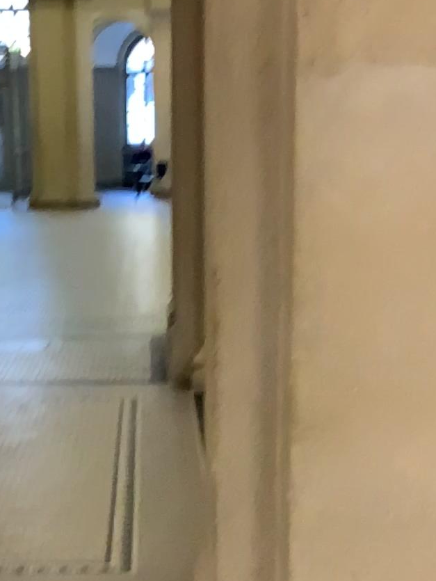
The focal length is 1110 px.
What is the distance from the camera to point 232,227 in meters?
2.83

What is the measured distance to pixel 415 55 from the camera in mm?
2714

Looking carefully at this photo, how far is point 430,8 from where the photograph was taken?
2701mm

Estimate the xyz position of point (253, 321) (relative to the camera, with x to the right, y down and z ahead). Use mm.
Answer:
(90, 80, 2860)

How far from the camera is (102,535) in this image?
431 centimetres

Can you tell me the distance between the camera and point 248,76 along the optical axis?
2779mm

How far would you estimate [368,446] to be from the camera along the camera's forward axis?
9.39 feet

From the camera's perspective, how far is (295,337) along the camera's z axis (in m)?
2.81

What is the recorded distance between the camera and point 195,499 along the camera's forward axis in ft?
15.2

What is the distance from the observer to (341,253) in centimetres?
279
